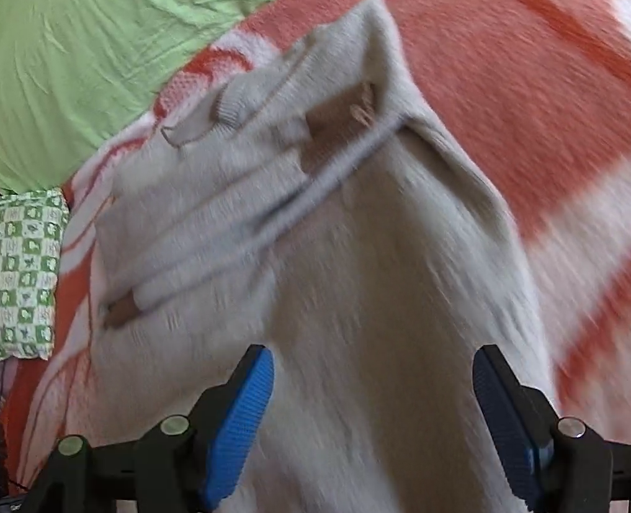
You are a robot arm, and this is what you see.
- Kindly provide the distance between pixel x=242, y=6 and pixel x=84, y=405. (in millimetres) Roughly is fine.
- Roughly 569 millimetres in a straight line.
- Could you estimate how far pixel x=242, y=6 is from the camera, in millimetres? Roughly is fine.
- About 422 millimetres.
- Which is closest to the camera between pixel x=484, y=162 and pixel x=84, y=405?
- That would be pixel x=484, y=162.
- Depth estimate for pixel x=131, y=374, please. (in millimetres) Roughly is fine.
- Estimated at 358 millimetres.
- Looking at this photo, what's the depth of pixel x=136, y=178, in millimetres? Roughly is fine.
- About 451 millimetres.
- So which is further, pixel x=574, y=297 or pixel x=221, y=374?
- Farther: pixel x=221, y=374
